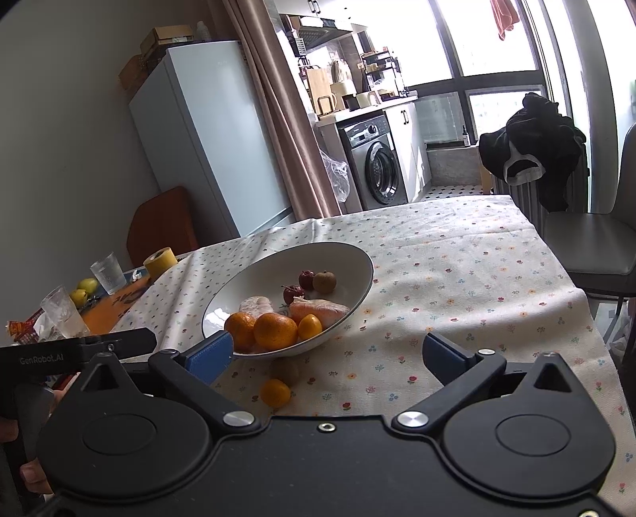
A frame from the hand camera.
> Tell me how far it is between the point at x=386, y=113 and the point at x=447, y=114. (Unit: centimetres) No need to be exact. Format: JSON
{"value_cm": 86}
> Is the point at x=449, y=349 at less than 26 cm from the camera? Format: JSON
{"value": true}
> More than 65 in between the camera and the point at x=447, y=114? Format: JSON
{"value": true}
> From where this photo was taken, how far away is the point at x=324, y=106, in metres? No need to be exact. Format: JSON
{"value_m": 1.64}
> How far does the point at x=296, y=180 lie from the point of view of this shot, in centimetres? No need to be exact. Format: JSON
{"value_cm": 132}
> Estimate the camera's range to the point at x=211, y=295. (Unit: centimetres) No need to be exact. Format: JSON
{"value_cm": 45}
